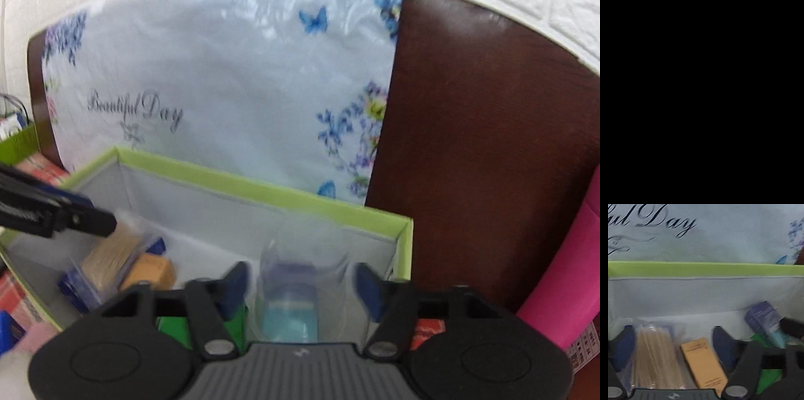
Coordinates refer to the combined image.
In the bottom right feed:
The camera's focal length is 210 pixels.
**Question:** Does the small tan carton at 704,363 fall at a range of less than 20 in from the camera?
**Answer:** Yes.

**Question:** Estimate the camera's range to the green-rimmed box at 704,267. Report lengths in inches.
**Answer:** Its depth is about 8.4 in.

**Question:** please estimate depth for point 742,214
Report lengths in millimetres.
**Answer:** 196 mm, roughly.

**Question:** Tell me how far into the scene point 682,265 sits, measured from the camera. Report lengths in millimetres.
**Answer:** Depth: 202 mm.

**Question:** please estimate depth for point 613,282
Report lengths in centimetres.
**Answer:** Estimated at 18.9 cm.

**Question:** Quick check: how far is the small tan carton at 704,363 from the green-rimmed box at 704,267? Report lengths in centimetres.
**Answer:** The distance is about 9.8 cm.

